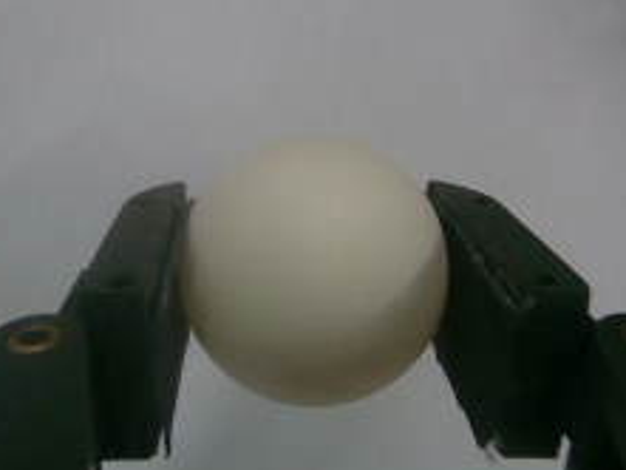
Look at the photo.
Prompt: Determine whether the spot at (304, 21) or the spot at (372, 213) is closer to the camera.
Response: spot at (372, 213)

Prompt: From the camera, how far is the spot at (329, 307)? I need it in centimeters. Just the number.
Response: 6.9

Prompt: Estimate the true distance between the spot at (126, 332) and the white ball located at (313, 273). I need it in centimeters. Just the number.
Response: 2.3

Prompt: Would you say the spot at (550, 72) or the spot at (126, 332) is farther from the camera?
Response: spot at (550, 72)

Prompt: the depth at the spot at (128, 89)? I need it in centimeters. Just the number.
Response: 21.6

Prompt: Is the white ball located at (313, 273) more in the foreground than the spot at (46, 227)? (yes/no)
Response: Yes.

